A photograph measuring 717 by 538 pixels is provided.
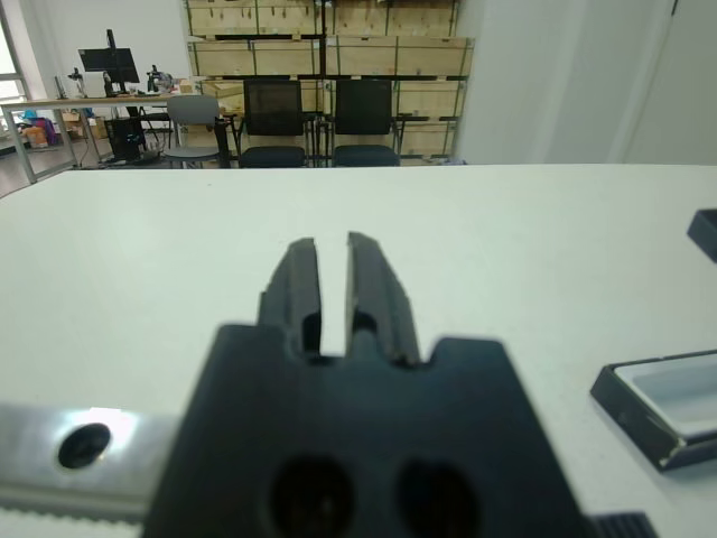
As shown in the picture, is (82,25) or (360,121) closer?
(360,121)

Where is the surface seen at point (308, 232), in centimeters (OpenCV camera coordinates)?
(-3.9, -4.5, 38.1)

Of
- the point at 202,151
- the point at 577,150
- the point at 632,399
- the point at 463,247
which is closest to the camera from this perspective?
the point at 632,399

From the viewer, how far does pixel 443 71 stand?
7.907ft

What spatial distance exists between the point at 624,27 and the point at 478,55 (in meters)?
0.980

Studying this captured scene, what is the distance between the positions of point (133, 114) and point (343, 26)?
2.026 m

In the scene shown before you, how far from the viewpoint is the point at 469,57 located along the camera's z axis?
2.373 metres

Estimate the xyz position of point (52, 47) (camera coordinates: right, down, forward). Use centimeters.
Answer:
(-269.6, -207.9, 294.5)

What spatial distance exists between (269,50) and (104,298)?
2.582 meters

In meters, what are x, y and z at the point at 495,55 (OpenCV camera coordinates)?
(1.101, -1.547, 2.350)

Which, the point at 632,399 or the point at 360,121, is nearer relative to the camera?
the point at 632,399

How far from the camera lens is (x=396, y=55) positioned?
92.08 inches

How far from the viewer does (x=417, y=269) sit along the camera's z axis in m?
0.315

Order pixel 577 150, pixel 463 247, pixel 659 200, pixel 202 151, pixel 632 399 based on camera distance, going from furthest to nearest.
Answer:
1. pixel 577 150
2. pixel 202 151
3. pixel 659 200
4. pixel 463 247
5. pixel 632 399

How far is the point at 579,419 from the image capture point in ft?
0.592

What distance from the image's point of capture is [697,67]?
193.2cm

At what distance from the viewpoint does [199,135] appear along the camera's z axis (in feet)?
7.545

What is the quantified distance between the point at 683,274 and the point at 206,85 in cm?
271.6

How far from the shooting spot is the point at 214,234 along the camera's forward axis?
0.379m

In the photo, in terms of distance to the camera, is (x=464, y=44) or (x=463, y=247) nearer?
(x=463, y=247)

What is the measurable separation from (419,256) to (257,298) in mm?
165

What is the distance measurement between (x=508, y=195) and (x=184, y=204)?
0.462 metres

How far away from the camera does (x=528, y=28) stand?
225.2cm
